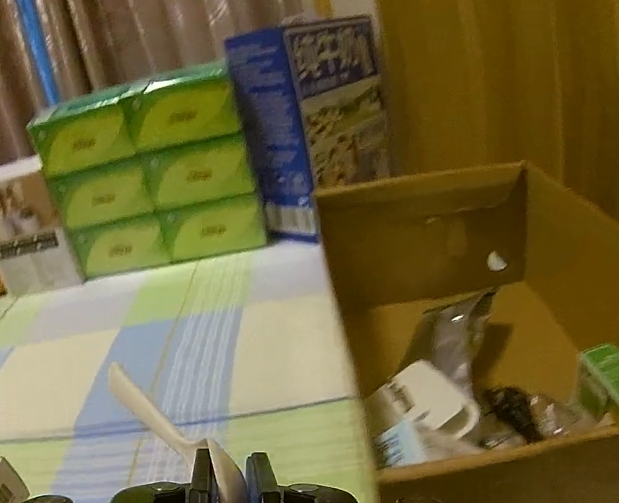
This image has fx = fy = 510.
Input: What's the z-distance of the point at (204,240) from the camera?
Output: About 26.9 inches
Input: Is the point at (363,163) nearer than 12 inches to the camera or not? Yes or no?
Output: No
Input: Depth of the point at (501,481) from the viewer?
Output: About 6.8 inches
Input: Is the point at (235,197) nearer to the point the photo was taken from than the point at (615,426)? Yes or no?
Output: No
